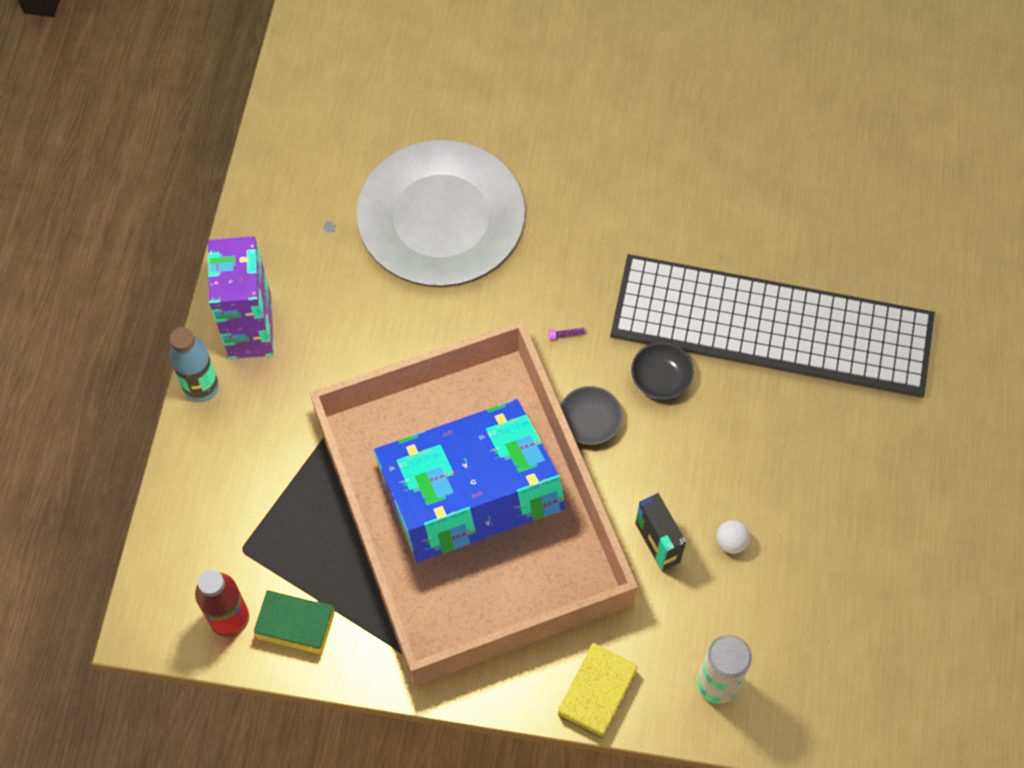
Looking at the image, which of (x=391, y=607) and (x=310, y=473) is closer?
(x=391, y=607)

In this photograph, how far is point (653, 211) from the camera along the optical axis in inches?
93.95

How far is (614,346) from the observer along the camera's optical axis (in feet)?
7.53

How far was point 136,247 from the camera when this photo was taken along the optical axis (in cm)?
327.6

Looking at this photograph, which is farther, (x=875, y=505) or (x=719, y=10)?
(x=719, y=10)

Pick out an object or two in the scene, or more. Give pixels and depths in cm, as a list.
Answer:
- box (469, 480): 210.0 cm
- bowl (592, 414): 224.9 cm

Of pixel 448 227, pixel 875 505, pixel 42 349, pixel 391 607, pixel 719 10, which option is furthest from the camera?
pixel 42 349

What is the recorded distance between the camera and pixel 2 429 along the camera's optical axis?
3112 millimetres

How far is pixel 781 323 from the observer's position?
2.30 m

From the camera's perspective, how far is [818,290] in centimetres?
231.7

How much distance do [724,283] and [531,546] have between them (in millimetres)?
470

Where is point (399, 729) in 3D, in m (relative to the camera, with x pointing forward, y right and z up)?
(2.877, -0.195, -0.598)

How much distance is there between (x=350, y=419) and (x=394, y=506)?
0.17 meters

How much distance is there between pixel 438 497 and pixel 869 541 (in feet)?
1.88

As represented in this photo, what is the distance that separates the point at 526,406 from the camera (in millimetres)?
2255

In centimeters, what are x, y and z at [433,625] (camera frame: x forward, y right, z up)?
(212.6, -10.0, -30.9)

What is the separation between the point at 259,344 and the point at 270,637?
1.335ft

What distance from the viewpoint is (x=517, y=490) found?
2.07 meters
